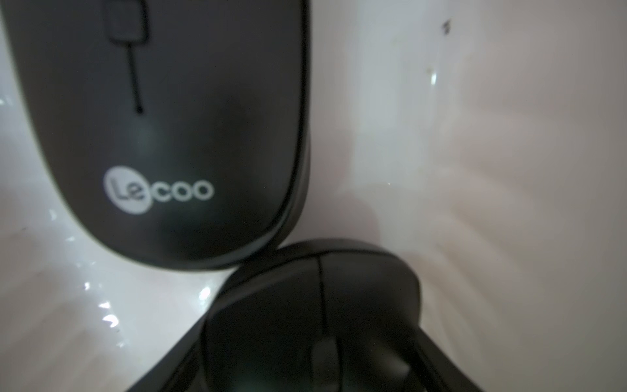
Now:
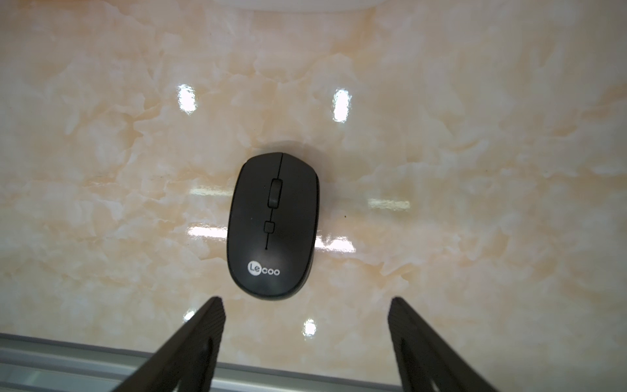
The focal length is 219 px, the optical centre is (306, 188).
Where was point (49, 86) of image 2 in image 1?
out of view
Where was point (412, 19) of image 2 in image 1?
out of view
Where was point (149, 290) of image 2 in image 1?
out of view
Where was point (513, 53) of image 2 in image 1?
out of view
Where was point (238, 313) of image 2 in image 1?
out of view
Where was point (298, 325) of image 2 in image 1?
out of view
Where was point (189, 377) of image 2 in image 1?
on the gripper
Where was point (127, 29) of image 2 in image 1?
out of view
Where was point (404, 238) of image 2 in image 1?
out of view
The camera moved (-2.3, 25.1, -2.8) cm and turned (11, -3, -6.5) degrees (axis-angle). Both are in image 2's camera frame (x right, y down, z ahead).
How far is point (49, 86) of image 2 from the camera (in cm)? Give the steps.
Match in image 1: out of view, so can't triangulate
Depth by eye ≈ 15.7 cm
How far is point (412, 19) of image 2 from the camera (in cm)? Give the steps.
Match in image 1: out of view, so can't triangulate
Depth by eye ≈ 13.2 cm
